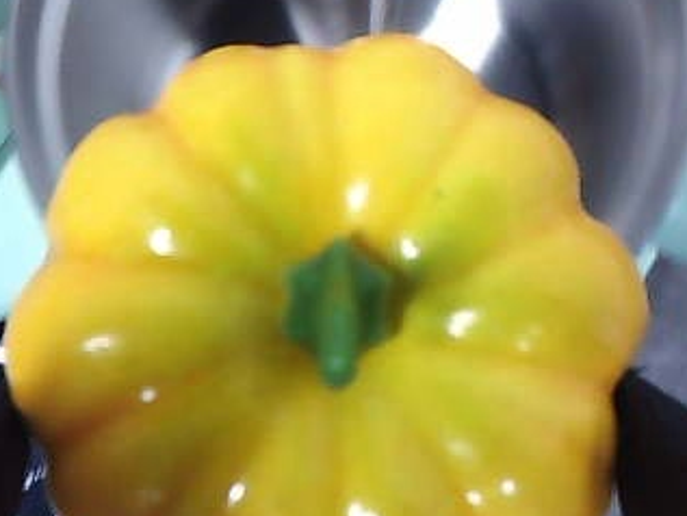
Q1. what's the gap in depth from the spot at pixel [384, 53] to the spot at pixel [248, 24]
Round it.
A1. Around 15 cm, I think.

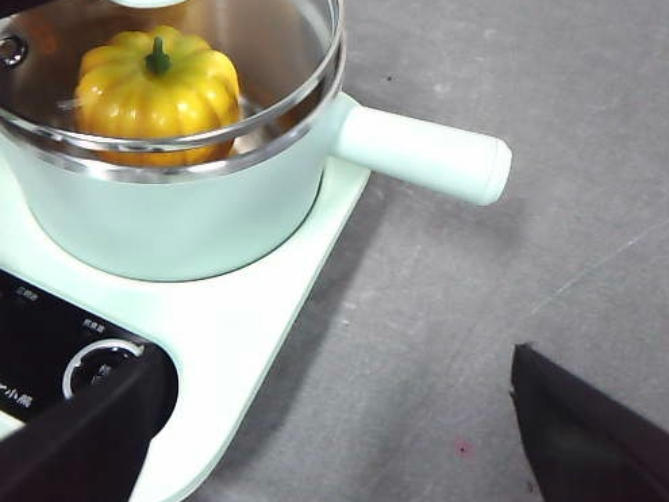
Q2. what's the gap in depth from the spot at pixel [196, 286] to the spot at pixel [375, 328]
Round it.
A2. Around 6 cm, I think.

